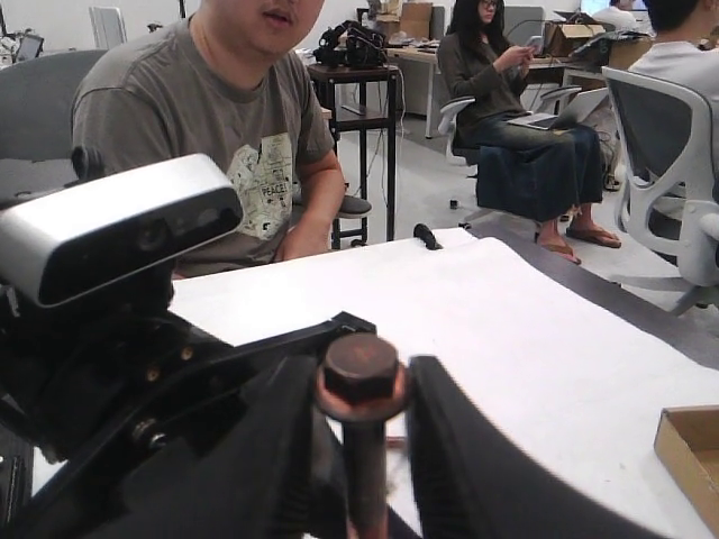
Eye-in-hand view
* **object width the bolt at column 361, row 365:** 1.5cm
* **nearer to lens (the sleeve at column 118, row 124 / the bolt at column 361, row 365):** the bolt
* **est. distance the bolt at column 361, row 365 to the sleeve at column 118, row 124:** 65.3cm
